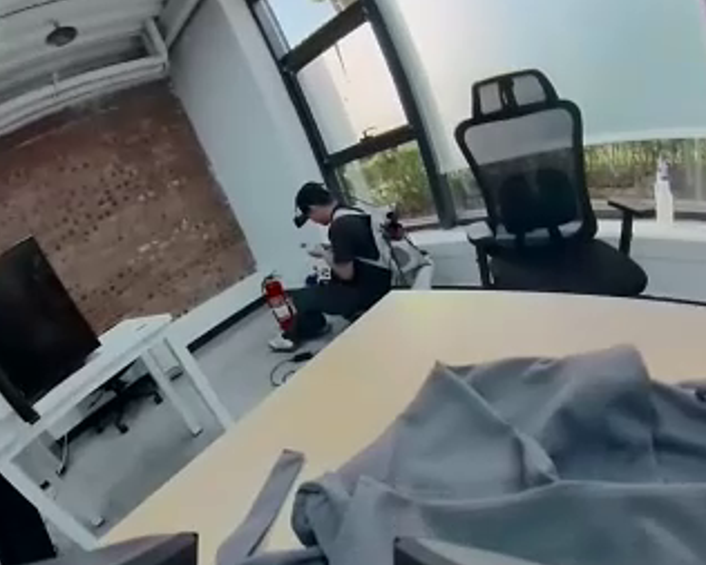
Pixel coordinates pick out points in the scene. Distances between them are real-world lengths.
What's the length of the vector from pixel (595, 208) to pixel (488, 351)? No need to be exact.
1801 millimetres.
i need the depth for pixel (430, 251)
No need to be exact.
2139 millimetres.
how far away is pixel (365, 396) from the camera in this shot
No need to be exact.
340 millimetres.
Depth estimate for pixel (21, 436), please. No need to be exact.
644 millimetres.
the depth at pixel (575, 365)? No need to be exact.
233 millimetres.
Can you measure pixel (414, 199) to pixel (575, 365)? No need to be exact.
2300 millimetres.
